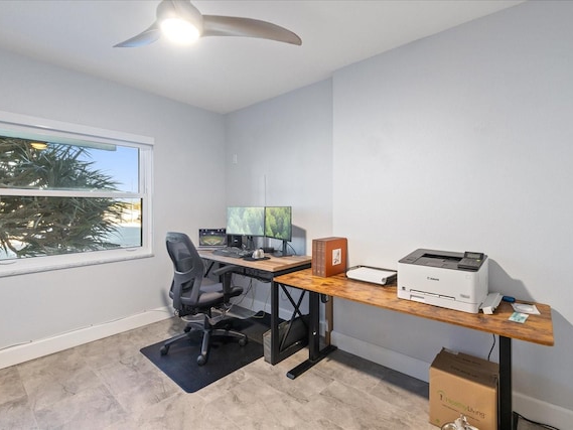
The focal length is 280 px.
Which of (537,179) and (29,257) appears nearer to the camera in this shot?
(537,179)

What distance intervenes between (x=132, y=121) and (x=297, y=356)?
110 inches

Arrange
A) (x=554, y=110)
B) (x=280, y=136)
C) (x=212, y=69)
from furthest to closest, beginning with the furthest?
1. (x=280, y=136)
2. (x=212, y=69)
3. (x=554, y=110)

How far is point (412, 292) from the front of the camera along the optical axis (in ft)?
5.49

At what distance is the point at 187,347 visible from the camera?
254cm

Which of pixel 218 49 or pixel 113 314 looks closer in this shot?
pixel 218 49

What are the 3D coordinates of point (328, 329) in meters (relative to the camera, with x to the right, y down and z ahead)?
(0.38, 1.03, 2.55)

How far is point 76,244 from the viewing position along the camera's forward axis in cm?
278

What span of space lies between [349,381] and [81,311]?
8.00 ft

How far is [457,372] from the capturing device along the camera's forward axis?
5.15 feet

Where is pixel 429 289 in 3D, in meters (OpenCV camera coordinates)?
(0.82, 0.43, 1.60)

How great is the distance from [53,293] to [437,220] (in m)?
3.19

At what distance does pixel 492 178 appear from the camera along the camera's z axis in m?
1.75

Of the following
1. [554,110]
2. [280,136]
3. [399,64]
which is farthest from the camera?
[280,136]

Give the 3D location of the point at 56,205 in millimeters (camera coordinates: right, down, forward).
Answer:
(-2072, -82, 2644)

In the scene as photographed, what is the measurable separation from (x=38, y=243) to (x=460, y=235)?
3.42 metres

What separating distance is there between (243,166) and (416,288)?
2559mm

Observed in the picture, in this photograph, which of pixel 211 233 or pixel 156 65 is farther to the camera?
pixel 211 233

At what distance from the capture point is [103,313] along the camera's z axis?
2.79m

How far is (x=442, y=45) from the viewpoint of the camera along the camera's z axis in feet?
6.30

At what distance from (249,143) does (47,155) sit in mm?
1926

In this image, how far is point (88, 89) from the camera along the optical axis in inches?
105

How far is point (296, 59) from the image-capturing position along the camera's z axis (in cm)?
233
